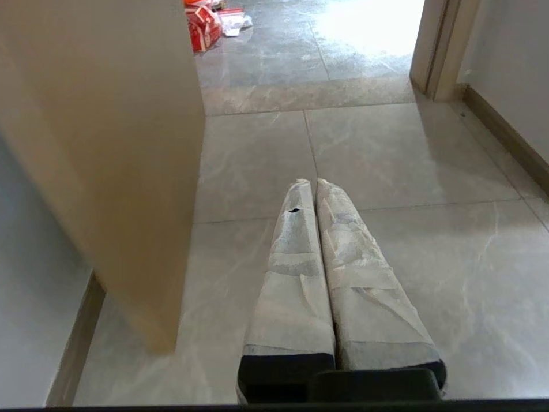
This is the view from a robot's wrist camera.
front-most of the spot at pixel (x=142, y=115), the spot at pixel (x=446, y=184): the spot at pixel (x=142, y=115)
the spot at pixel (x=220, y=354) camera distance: 80.5 cm
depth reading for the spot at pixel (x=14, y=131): 39.6 cm
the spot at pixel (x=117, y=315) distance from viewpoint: 88.3 cm
